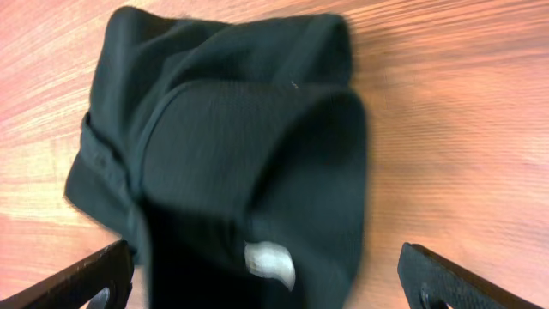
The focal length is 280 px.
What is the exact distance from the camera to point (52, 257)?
0.341 meters

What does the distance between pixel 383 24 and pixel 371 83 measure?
3.3cm

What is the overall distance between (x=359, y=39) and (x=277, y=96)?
0.069m

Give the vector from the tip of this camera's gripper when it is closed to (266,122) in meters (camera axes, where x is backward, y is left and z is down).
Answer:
(-0.037, 0.002, -0.050)

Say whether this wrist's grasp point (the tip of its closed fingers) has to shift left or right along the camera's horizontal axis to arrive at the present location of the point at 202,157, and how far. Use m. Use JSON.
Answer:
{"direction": "left", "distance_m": 0.035}

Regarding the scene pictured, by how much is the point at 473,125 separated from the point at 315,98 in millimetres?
83

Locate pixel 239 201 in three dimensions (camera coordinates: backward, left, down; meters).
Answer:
(-0.134, 0.015, 0.023)

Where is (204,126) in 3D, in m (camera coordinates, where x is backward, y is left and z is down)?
(-0.141, 0.034, -0.014)

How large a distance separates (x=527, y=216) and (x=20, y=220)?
1.732 ft

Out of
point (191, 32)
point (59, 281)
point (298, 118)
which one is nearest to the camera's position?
point (59, 281)

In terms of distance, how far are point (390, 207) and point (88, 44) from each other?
12.48 inches

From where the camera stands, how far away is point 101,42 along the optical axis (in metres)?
0.272

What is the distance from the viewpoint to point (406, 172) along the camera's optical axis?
0.155m

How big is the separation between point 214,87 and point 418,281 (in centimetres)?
12.2

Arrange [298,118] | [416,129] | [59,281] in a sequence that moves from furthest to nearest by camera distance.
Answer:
[416,129] → [298,118] → [59,281]

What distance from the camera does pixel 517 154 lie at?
13.3 centimetres

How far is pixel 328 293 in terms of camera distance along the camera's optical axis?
0.547 feet

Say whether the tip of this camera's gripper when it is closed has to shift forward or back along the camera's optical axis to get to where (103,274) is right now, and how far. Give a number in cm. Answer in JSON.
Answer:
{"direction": "back", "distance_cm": 1.7}

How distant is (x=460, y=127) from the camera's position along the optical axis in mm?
142

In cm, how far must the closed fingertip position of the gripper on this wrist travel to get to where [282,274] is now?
9.1

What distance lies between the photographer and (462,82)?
0.141m

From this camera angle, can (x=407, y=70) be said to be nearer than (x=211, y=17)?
Yes

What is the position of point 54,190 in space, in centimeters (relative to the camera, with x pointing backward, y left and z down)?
(-32.9, 26.0, 4.4)

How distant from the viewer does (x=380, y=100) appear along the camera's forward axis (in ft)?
0.522

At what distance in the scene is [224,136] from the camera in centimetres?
13.7

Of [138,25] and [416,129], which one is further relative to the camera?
[138,25]

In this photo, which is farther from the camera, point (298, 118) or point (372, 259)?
point (372, 259)
